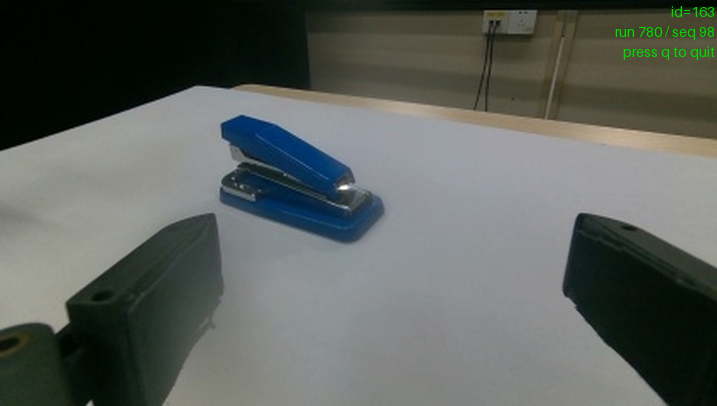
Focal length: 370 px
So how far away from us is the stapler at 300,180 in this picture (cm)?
25.9 cm, roughly.
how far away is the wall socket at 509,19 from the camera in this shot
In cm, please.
126.7 cm, roughly.
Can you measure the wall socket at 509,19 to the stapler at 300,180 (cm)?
Somewhere around 131.6 cm.
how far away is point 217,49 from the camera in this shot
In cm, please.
About 102.1 cm.
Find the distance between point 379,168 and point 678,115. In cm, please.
The distance is about 135.5 cm.
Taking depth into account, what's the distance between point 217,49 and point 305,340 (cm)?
Looks like 104.2 cm.
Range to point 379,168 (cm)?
Maybe 32.8 cm.
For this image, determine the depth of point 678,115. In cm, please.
That's 118.0 cm.
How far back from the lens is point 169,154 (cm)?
I'd say 38.7 cm.
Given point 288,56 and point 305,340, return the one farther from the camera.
That's point 288,56.
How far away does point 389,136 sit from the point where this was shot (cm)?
Around 38.6 cm.
